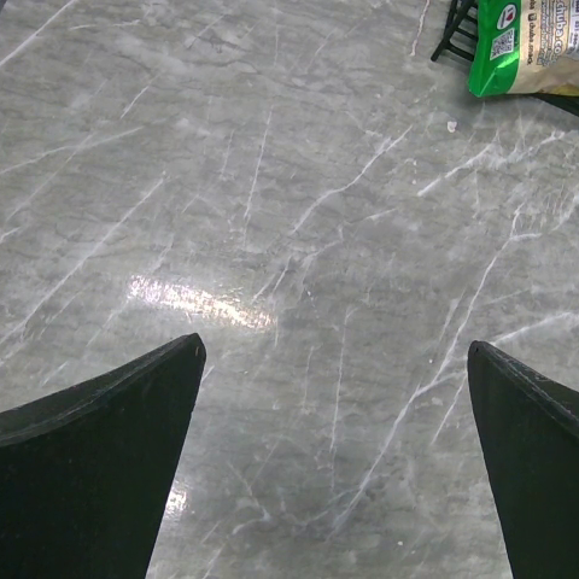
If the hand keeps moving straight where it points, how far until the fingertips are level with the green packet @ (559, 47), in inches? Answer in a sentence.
The forward distance from the fingertips along the gripper's axis to the green packet @ (559, 47) is 10.0 inches.
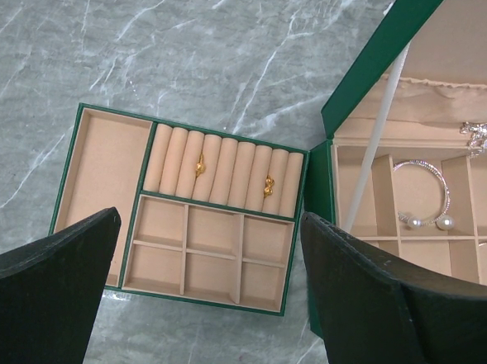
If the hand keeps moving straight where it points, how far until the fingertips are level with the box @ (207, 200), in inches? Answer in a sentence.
The forward distance from the fingertips along the gripper's axis to the box @ (207, 200) is 3.6 inches.
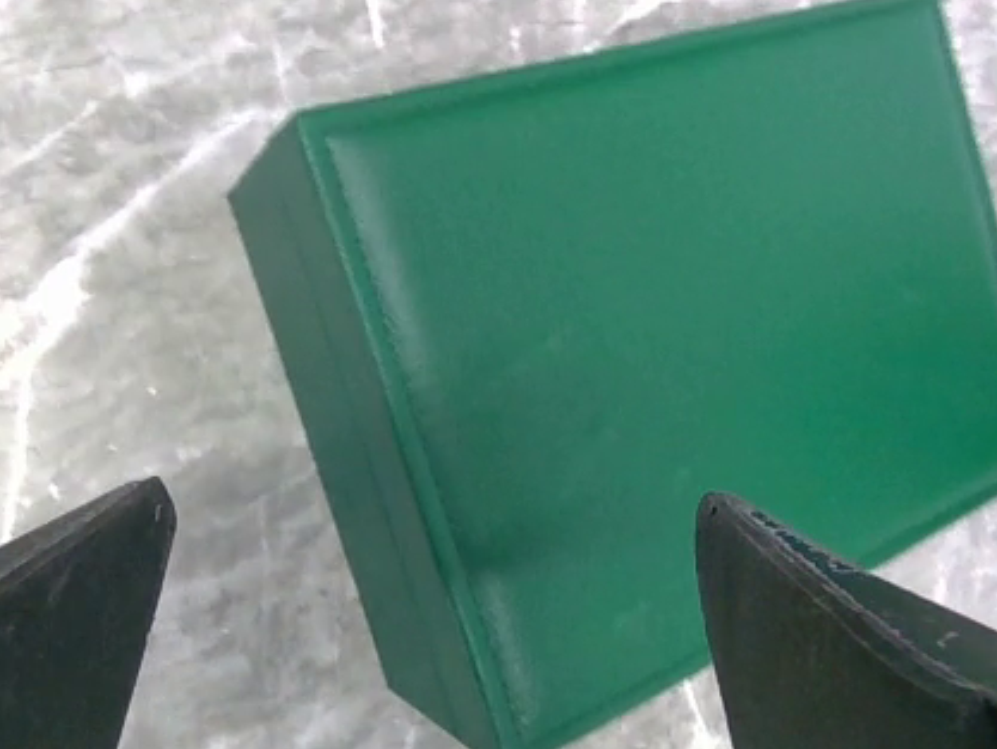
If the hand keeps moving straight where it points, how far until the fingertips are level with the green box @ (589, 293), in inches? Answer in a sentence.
The forward distance from the fingertips along the gripper's axis to the green box @ (589, 293) is 3.7 inches.
